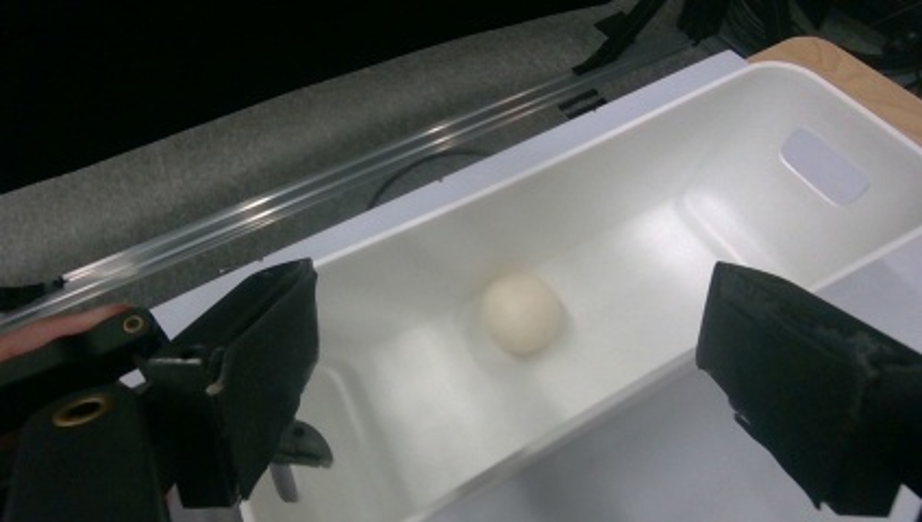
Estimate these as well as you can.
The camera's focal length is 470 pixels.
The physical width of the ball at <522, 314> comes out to 4.5 centimetres.
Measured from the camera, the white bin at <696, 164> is 26.6 centimetres away.
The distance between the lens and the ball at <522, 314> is 25.7 centimetres.
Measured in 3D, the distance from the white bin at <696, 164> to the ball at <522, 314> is 13.0 centimetres.
